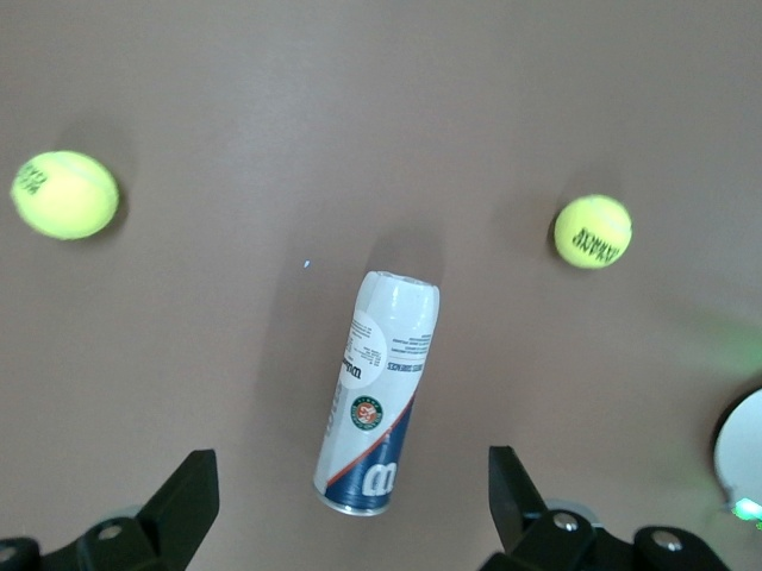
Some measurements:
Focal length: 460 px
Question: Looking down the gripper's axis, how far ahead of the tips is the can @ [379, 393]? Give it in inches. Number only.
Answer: 9.0

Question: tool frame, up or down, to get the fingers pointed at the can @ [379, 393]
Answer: down

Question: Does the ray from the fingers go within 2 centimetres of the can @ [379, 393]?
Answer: no

